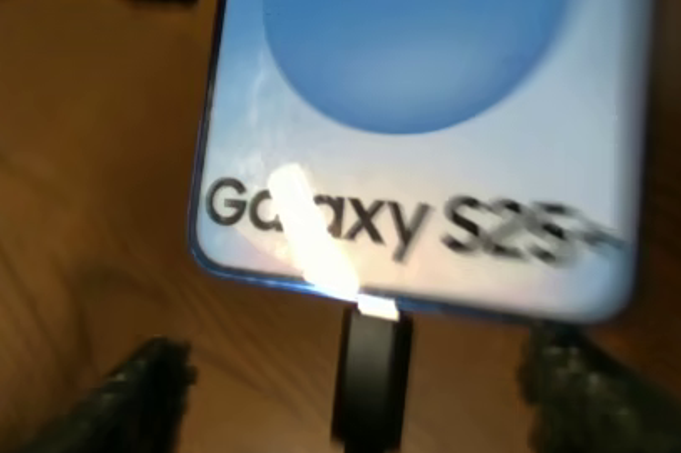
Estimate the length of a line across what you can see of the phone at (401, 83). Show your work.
Real size ≈ 7.5 cm
Edge pixels: (211, 68), (644, 103)
Apparent size = √((644 - 211)² + (103 - 68)²) = 434 px
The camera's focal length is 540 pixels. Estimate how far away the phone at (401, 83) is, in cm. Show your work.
Depth = focal length · real size / apparent size = 540 · 7.5 / 434 = 9.3 cm
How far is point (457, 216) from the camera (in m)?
0.086
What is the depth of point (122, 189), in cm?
44.1
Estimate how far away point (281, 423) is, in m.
0.312
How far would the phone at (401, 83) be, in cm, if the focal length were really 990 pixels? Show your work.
Depth = focal length · real size / apparent size = 990 · 7.5 / 434 = 17.1 cm
